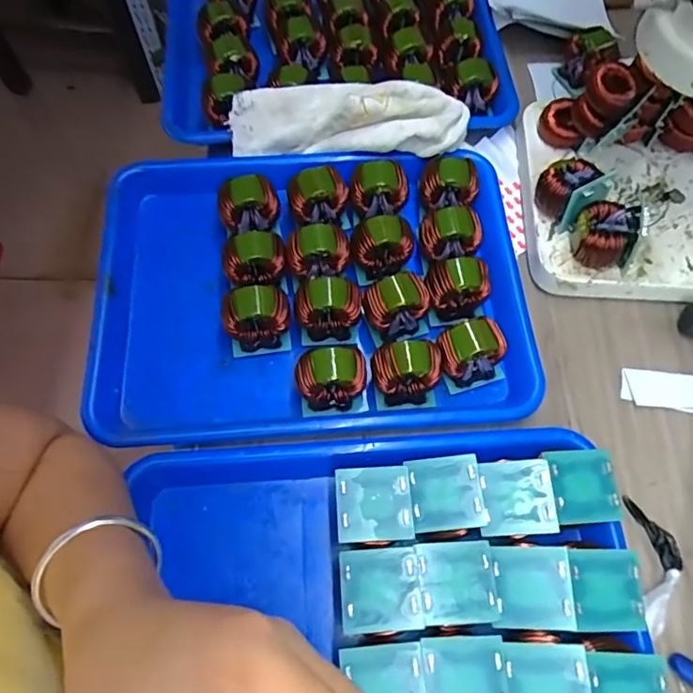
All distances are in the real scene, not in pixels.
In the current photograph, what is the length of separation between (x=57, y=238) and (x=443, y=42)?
64.18 inches

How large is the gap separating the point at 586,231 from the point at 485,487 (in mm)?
217

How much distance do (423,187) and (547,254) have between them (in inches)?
4.65

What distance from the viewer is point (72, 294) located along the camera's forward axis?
139.8 cm

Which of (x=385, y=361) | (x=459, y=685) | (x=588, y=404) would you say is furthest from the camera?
(x=588, y=404)

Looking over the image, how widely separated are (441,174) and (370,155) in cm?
7.0

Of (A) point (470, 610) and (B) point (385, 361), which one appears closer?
(A) point (470, 610)

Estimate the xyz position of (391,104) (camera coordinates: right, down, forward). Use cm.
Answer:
(3.7, -20.2, 45.4)

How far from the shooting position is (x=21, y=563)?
308mm

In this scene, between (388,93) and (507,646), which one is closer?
(507,646)

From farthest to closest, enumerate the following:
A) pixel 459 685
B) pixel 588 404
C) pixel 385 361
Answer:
pixel 588 404
pixel 385 361
pixel 459 685

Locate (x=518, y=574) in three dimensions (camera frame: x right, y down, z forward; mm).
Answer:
(103, 136, 325)

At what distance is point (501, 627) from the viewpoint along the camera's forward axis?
0.315 metres

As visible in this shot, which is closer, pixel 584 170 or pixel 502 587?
pixel 502 587

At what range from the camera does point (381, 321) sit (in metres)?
0.405

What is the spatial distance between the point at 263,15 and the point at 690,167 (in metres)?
0.454

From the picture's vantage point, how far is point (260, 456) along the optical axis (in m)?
0.372

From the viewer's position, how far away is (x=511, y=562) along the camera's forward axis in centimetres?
32.8

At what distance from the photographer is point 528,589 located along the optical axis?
32.1cm

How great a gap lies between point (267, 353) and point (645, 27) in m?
0.335

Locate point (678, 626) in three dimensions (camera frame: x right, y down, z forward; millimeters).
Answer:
(215, 182, 353)

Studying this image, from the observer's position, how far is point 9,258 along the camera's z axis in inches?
67.92

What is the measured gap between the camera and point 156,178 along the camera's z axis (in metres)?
0.483
